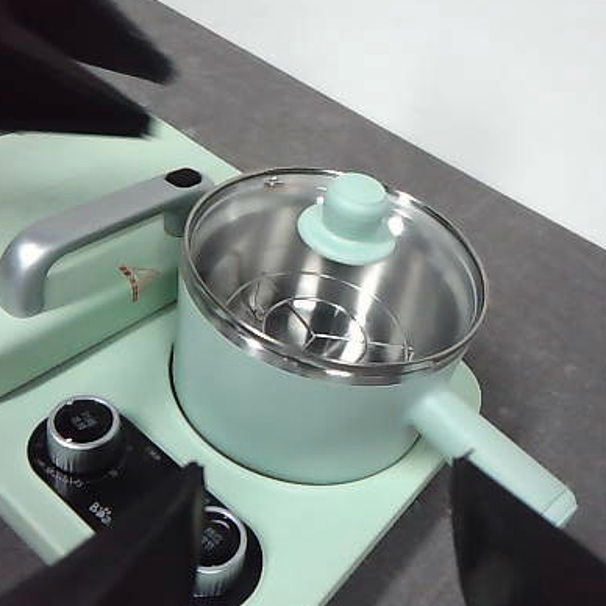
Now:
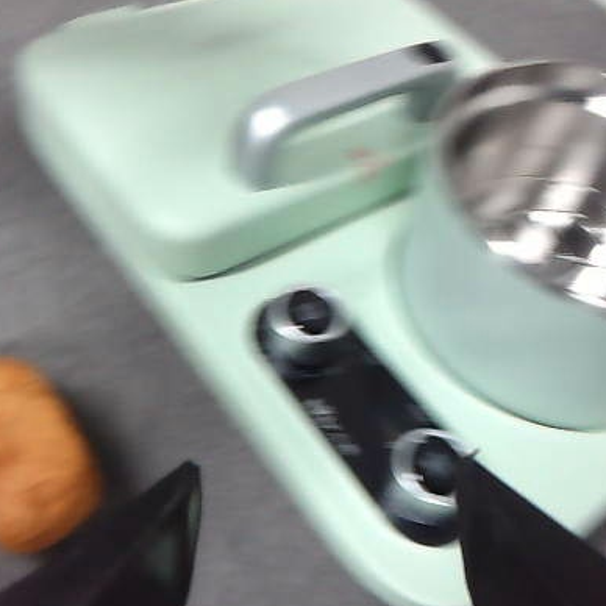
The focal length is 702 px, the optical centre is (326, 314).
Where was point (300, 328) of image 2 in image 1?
[77, 438]
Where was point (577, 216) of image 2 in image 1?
[318, 300]
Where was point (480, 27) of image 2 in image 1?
[250, 149]
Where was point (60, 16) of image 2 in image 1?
out of view
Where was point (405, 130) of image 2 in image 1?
[169, 246]
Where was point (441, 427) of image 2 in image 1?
[222, 504]
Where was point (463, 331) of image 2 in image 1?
[230, 414]
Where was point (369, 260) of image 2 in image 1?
[148, 364]
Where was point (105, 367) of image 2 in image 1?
out of view
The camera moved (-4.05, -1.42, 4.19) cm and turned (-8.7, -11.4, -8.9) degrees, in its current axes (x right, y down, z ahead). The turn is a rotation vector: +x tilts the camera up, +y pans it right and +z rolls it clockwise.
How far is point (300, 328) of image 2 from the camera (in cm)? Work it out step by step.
In image 1: (77, 438)
Lens distortion: small
Corrected for the turn = (77, 438) rotated by (8.7, 11.4, 8.9) degrees = (220, 300)
Disparity in x = 220 − 300 = -80 px
Pixels from centre = 220 − 326 = -106 px
Depth = (focal length × move right − pixels from centre × move ahead) ÷ disparity = (702 × (-4.05) − (-106) × 4.19) ÷ (-80) = (-2843.1 − (-444.14)) ÷ (-80) = -2398.96 ÷ (-80) = 30.0 cm
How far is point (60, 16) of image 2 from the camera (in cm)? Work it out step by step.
In image 1: out of view, so can't triangulate
Estimated depth ≈ 53.2 cm
